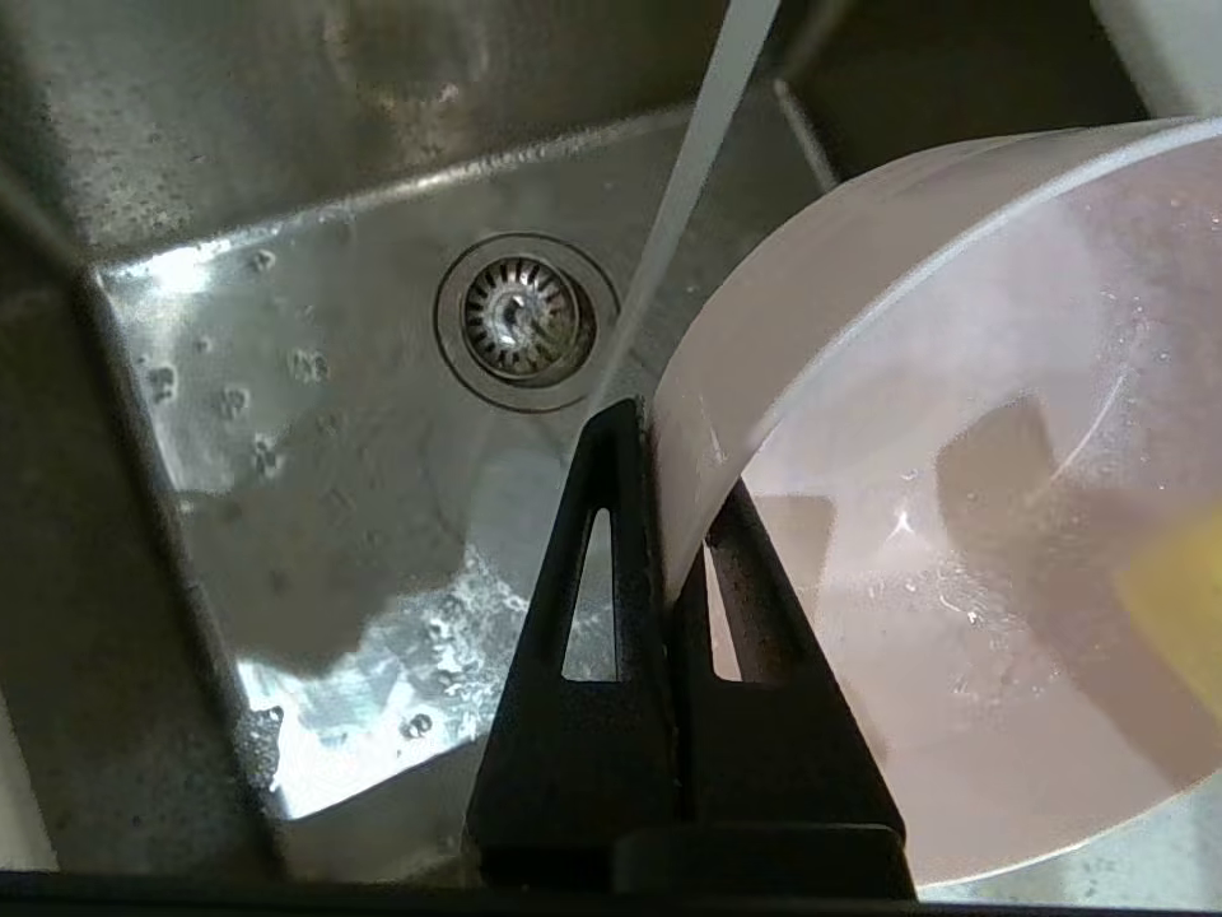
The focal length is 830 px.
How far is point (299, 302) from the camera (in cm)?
49.9
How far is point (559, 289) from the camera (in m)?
0.53
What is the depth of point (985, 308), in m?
0.15
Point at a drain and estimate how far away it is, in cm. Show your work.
Pixel: (523, 297)
Edge pixels: (438, 290), (599, 348)
Size in pixels = sqrt((599 - 438)**2 + (348 - 290)**2) = 171 px
Physical size ~ 10.7 cm
Depth = focal length * physical size / size in pixels = 830 * 10.7 / 171 = 51.9 cm
